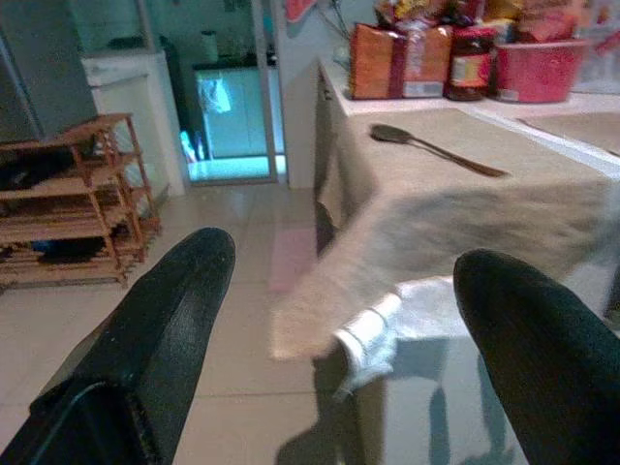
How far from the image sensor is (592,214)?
0.321 metres

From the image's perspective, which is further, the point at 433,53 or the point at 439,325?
the point at 433,53

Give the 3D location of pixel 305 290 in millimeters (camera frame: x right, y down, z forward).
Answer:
(-7, 49, 328)

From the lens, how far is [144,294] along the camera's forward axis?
70 millimetres

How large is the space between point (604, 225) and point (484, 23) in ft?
1.476

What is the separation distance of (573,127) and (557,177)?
17.9cm

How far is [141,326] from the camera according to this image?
2.49 inches

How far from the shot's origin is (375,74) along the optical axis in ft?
2.195

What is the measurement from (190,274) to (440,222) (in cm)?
26.5

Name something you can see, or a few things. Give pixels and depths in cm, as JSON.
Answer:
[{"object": "dark-lidded jar", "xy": [471, 64], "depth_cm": 61.3}, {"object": "spoon", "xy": [430, 147], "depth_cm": 40.0}, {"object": "orange carton", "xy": [388, 64], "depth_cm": 66.0}]

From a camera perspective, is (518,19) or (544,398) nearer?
(544,398)

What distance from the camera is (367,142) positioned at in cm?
43.3

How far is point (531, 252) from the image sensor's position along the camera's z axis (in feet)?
1.100

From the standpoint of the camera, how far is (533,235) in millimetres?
328

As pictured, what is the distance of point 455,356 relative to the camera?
428 mm

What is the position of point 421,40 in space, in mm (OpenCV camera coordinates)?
(174, -308, 638)

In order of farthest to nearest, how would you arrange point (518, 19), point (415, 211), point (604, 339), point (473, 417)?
point (518, 19) → point (473, 417) → point (415, 211) → point (604, 339)

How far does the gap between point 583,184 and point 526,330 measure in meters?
0.297
